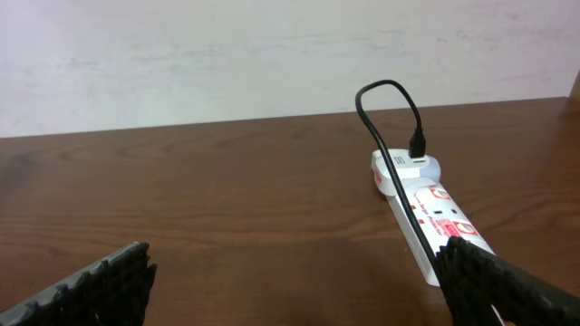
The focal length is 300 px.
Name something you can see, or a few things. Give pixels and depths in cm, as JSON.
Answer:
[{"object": "white socket strip", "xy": [426, 204], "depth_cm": 31.7}, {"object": "pale wall", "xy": [227, 54], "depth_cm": 56.1}]

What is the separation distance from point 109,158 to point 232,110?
0.247 metres

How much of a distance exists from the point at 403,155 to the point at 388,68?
1.001ft

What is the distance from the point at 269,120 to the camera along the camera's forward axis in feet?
1.986

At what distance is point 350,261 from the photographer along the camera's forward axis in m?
0.290

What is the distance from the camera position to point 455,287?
0.292 ft

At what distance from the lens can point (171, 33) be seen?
538mm

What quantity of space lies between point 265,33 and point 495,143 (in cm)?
42.7

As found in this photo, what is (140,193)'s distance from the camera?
0.423 m

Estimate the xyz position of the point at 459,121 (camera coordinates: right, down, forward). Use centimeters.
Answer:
(30.9, -7.1, 52.4)

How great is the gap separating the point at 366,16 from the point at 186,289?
20.39 inches

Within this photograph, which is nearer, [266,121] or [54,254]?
[54,254]

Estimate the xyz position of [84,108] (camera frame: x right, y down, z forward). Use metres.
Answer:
(-0.422, -0.111, 0.608)

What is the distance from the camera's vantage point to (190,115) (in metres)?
0.623

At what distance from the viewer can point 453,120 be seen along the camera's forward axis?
530mm

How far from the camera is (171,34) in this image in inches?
21.22

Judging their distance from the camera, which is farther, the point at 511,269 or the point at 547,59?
the point at 547,59

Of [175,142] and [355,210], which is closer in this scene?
[355,210]
